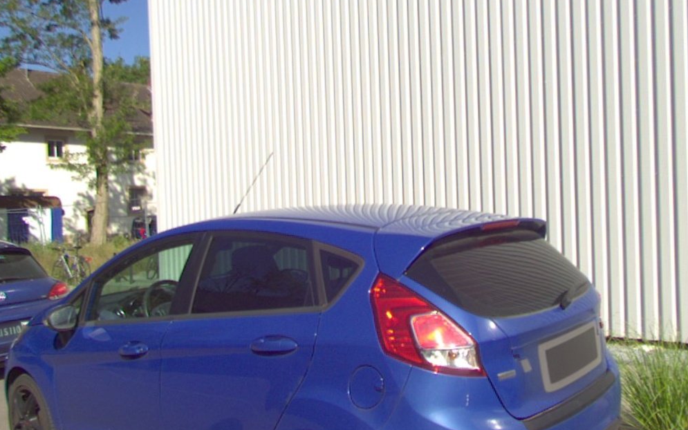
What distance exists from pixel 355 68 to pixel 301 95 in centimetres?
98

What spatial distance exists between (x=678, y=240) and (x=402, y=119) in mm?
3243

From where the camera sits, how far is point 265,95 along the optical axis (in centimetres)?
954

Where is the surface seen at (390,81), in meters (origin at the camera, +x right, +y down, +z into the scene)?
(0.55, -1.52, 8.10)

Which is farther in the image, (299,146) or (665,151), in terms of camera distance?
(299,146)

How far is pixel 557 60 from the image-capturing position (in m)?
6.75

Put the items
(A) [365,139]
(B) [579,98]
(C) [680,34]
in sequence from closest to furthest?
1. (C) [680,34]
2. (B) [579,98]
3. (A) [365,139]

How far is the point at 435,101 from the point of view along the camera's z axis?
7652 mm

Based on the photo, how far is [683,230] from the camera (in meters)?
6.02

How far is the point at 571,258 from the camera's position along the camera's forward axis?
9.34 feet

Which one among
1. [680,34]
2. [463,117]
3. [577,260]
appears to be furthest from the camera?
[463,117]

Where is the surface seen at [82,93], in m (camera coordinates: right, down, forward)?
(-10.78, -4.87, 28.49)

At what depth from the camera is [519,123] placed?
7049mm

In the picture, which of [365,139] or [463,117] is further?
[365,139]

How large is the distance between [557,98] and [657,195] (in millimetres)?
1297

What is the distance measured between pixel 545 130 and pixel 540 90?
1.24 feet

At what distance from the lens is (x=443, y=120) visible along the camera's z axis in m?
7.65

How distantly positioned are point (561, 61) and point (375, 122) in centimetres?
235

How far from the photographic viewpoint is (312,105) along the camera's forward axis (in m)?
8.93

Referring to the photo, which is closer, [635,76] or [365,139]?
[635,76]

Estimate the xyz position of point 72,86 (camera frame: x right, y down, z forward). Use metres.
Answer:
(-11.20, -5.17, 28.45)

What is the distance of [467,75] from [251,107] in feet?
11.5

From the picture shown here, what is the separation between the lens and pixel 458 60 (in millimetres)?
7476
